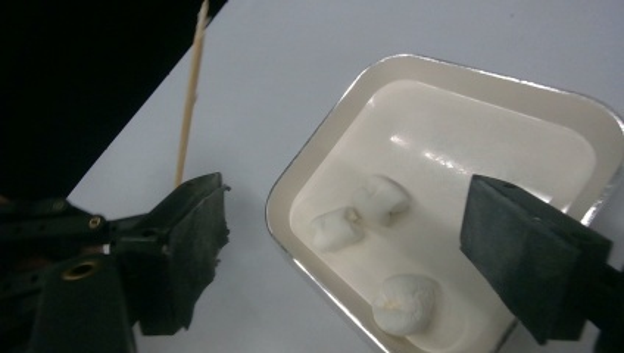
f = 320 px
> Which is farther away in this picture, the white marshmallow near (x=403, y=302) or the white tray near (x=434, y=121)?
white tray
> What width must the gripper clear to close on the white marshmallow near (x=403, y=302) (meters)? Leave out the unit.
0.029
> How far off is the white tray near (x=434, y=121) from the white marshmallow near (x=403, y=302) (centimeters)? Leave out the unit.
11.0
